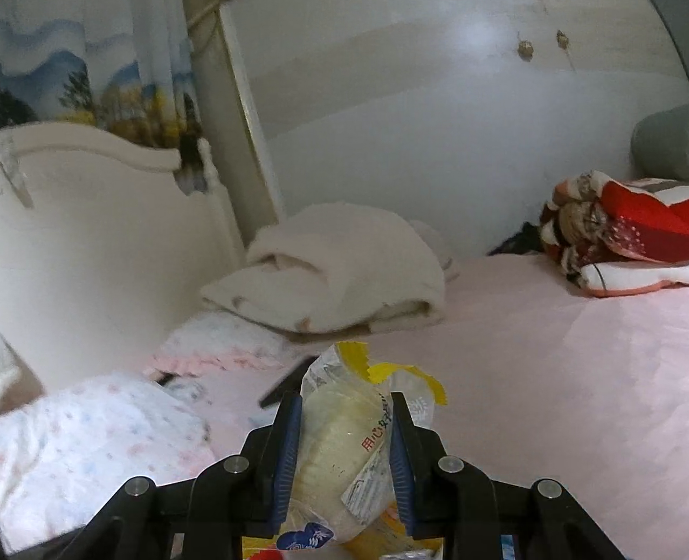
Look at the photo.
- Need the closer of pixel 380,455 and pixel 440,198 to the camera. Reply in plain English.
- Comparing pixel 380,455 with pixel 440,198, the nearer to the camera is pixel 380,455.
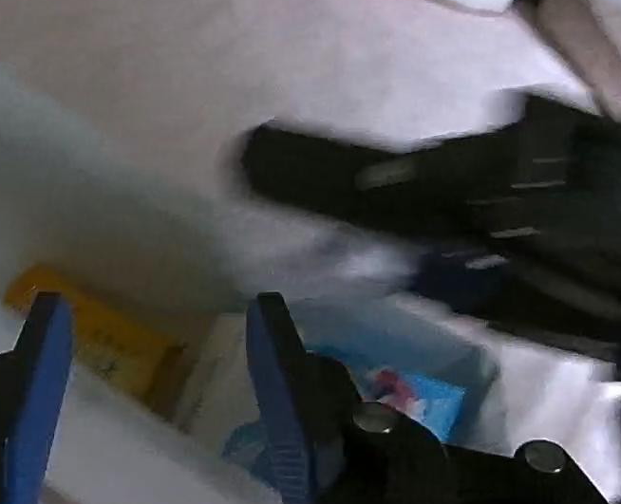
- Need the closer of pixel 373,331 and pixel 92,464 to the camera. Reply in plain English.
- Comparing pixel 373,331 with pixel 92,464, the nearer to the camera is pixel 92,464.
